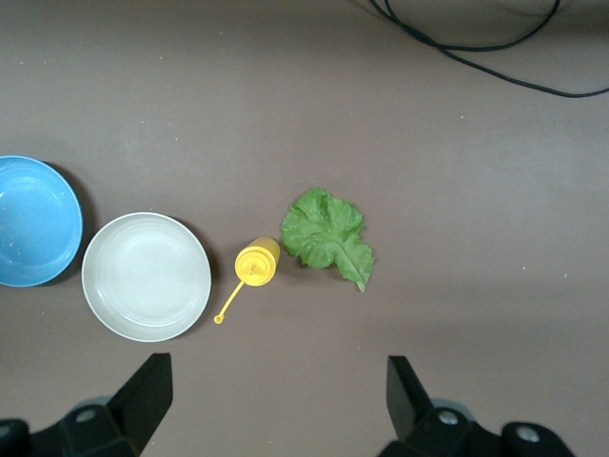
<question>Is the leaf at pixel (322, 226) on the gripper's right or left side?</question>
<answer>Confirmed: right.</answer>
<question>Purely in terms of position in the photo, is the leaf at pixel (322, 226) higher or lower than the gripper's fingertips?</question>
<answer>The leaf at pixel (322, 226) is higher in the photo.</answer>
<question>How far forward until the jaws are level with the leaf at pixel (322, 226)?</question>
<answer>I'd say 0.395 meters.</answer>
